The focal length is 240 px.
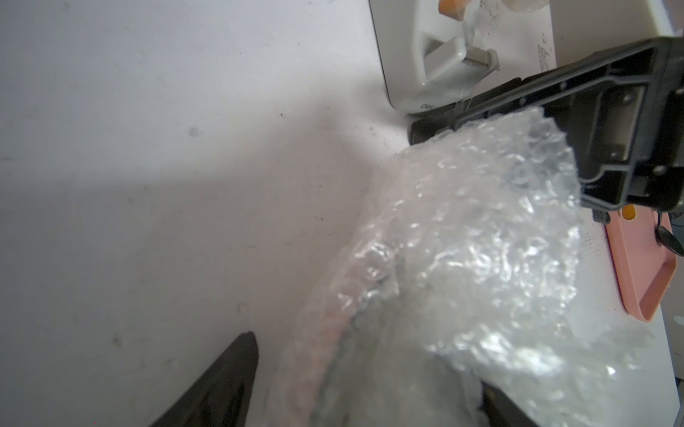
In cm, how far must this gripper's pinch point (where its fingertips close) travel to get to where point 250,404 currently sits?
4.3

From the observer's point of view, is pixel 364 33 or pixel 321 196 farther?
pixel 364 33

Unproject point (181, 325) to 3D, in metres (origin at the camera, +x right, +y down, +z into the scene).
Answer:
(-0.058, 0.040, 0.088)

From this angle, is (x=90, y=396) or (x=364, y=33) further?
(x=364, y=33)

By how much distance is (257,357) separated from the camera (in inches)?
3.80

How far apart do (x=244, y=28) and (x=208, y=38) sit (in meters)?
0.017

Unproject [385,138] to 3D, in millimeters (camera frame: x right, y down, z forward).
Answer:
(27, -39, 143)

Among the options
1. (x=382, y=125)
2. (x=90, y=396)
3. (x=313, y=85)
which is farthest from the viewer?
(x=382, y=125)

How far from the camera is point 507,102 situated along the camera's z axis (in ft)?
0.351

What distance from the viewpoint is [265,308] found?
0.102m

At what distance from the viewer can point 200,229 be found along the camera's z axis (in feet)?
0.306

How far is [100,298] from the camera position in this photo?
3.08 inches

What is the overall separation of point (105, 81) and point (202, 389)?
0.100 meters

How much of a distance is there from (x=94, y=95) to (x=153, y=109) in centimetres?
1.6

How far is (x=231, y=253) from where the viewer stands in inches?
3.84

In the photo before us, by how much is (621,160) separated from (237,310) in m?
0.170

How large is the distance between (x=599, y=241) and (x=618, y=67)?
30.3 cm

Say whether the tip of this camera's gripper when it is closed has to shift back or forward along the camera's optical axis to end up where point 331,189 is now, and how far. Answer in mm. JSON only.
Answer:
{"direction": "forward", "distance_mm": 25}

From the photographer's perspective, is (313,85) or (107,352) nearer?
(107,352)

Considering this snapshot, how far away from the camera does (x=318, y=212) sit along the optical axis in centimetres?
11.6

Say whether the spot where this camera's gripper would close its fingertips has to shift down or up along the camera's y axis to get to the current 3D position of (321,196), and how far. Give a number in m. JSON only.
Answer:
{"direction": "up", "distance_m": 0.056}

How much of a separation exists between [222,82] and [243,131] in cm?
2.0

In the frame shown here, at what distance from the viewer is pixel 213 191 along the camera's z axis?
0.096 metres

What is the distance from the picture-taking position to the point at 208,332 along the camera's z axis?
92mm

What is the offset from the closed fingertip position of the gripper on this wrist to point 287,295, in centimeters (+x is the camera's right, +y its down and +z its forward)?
(-2.4, -1.5, 1.2)

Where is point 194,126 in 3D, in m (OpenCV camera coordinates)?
(-0.058, -0.031, 0.095)

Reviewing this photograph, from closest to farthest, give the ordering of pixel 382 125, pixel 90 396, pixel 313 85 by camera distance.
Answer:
pixel 90 396
pixel 313 85
pixel 382 125
